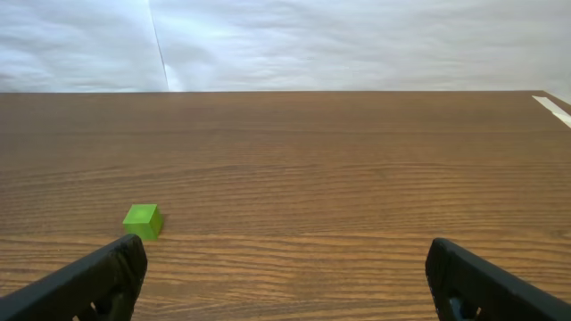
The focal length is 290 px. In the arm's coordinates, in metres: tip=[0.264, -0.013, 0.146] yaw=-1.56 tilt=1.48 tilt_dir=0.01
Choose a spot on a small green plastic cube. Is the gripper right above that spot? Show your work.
Small green plastic cube: pixel (144, 218)
Spot straight below the gripper: below the picture
Gap right in the picture ≈ -0.143 m
Gap up in the picture ≈ 0.143 m
Picture right, in the arm's axes = (cos(yaw), sin(yaw)) = (cos(-1.56), sin(-1.56)) = (0.011, -1.000)
Picture up, in the arm's axes = (-sin(yaw), cos(yaw)) = (1.000, 0.011)
Move = gap right × picture right + gap up × picture up = -0.143 × (0.011, -1.000) + 0.143 × (1.000, 0.011) = (0.141, 0.145) m
New position = tip + move = (0.264, -0.013) + (0.141, 0.145) = (0.405, 0.132) m
Distance to move = √(0.141² + 0.145²) = 0.202 m
Lined up (within 0.02 m)? 0.202 ≥ 0.02, so no
